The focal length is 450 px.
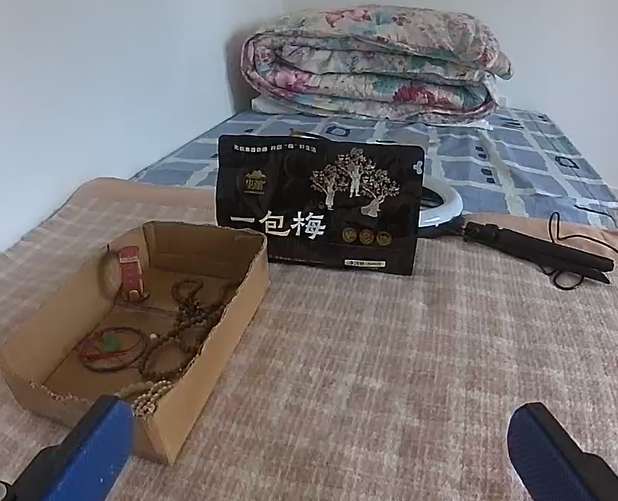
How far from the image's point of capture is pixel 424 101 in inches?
46.17

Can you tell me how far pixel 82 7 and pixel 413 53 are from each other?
81.8cm

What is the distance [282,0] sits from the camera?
1548 mm

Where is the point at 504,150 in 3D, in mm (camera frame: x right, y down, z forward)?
(472, -247, 1010)

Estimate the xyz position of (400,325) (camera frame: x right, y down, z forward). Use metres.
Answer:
(0.091, 0.074, 0.440)

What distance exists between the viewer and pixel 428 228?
23.40 inches

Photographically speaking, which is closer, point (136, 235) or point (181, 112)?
point (136, 235)

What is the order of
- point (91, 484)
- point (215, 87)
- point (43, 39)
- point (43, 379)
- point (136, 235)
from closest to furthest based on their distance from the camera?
point (91, 484), point (43, 379), point (136, 235), point (43, 39), point (215, 87)

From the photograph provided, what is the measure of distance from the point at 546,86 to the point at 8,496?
5.932 feet

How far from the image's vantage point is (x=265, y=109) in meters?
1.281

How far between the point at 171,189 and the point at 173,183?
0.092m

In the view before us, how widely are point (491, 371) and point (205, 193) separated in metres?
0.523

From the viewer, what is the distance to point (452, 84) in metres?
1.147

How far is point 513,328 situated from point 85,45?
79.1 cm

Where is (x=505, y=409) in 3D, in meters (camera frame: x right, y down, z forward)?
(0.166, 0.133, 0.339)

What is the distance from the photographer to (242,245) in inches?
19.20

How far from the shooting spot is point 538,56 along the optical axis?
1.407 metres

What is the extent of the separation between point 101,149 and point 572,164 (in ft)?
3.518

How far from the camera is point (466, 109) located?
45.61 inches

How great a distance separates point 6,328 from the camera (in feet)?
1.385

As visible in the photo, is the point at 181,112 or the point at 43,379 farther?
the point at 181,112

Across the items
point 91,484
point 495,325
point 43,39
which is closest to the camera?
point 91,484

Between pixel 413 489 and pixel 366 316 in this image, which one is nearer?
pixel 413 489
